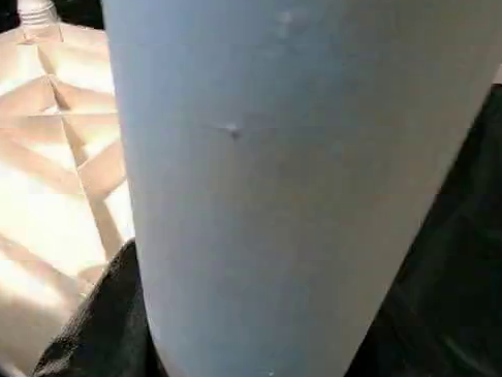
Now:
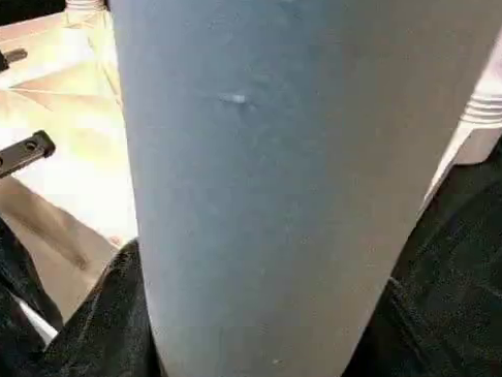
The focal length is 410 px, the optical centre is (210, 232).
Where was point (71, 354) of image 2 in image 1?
on the gripper
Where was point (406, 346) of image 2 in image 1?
on the gripper
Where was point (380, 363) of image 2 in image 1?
on the gripper
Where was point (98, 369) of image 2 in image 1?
on the gripper
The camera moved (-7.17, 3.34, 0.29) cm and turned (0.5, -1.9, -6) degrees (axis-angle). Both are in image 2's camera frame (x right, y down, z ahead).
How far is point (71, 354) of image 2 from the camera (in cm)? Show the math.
Same point in image 1: it moves with the camera, so can't triangulate
Depth ~ 6.4 cm
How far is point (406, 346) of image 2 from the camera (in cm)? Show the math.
Same point in image 1: it moves with the camera, so can't triangulate
Depth ~ 6.9 cm
